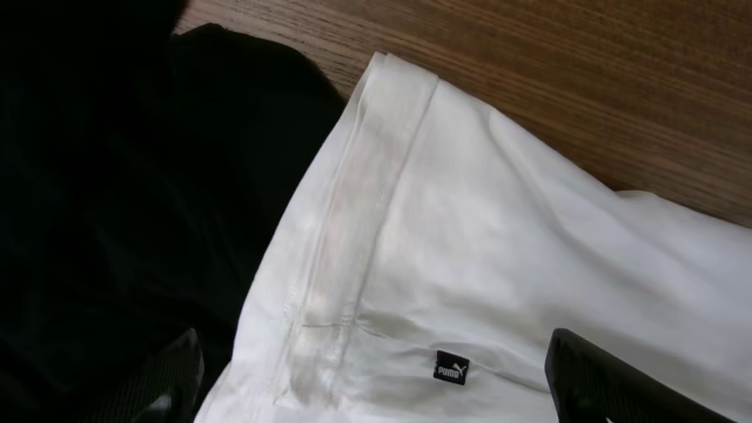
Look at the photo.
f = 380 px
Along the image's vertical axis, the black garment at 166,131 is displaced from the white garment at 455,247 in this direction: up.
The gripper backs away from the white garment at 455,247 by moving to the left.
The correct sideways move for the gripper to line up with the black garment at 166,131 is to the left.
